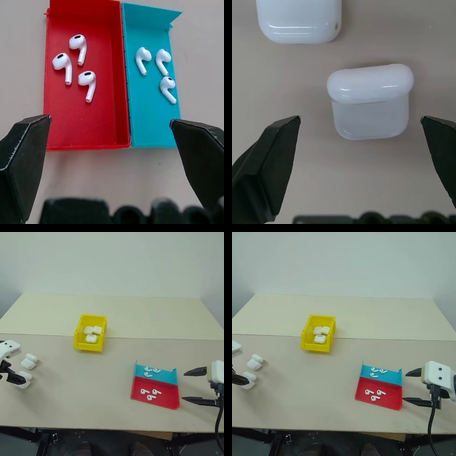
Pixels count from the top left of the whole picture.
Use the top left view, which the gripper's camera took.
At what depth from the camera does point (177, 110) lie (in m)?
0.221

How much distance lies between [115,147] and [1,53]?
0.145 meters

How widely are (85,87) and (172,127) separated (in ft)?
0.379

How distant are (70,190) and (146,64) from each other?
156 millimetres

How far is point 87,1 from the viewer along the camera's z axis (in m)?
0.189

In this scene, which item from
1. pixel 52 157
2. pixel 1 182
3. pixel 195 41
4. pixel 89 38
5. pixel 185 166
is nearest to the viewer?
pixel 1 182

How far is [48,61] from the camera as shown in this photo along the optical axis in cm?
19.3

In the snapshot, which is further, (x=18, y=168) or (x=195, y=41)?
(x=195, y=41)

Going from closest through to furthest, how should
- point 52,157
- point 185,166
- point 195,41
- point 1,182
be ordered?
point 1,182, point 185,166, point 52,157, point 195,41

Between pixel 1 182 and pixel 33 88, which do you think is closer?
pixel 1 182

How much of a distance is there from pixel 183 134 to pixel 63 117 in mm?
121

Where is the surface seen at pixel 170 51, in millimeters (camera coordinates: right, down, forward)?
(71, -74, 239)

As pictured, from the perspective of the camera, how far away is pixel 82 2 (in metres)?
0.190

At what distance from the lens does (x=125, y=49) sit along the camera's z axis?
0.193m

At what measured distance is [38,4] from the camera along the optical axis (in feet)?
0.692

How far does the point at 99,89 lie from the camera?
0.657ft

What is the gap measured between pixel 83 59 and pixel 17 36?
7.3cm

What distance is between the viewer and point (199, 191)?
3.17 inches

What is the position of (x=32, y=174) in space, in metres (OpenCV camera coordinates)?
(-0.030, 0.024, 0.072)

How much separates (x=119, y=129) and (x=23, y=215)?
0.130m

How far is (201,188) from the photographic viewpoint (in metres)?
0.079

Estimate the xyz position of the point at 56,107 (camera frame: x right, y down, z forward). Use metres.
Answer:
(-0.053, -0.005, 0.183)

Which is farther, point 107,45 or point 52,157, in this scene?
point 107,45
